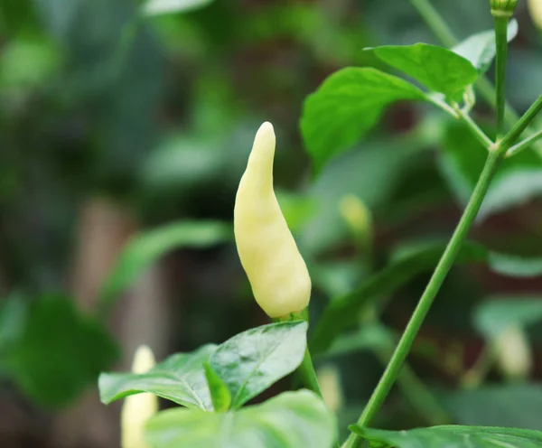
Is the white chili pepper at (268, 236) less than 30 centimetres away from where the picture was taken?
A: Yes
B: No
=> A
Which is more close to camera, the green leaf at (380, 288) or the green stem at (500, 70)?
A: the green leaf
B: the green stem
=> B
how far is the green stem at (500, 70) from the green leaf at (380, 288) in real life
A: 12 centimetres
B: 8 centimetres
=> B
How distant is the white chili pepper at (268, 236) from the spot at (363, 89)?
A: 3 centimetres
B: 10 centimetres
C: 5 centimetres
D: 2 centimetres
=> C
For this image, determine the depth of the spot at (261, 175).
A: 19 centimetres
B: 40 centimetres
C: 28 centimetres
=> A
